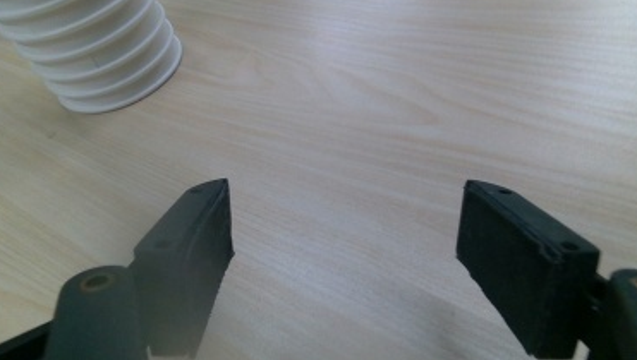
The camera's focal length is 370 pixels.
Does the spot at pixel (399, 0) sit beyond the 10 centimeters mark from the camera? Answer: yes
camera to the spot at pixel (301, 227) distance pls
(in cm) Answer: around 15.5 centimeters
Give me the range from the camera to the spot at pixel (618, 146). (in cm) Answer: around 15.6 centimeters
How far off is the spot at pixel (179, 216) from whoever took this picture? (in cm) Answer: around 7.8 centimeters
Which of the spot at pixel (280, 43) and the spot at pixel (112, 48) is the camera farther from? Answer: the spot at pixel (280, 43)
Report the depth value at the spot at pixel (318, 271). (in cm) Answer: around 14.1 centimeters
Length of the straight line joining the spot at pixel (399, 0) and the spot at pixel (301, 227)? (in cm) Answer: around 17.9 centimeters
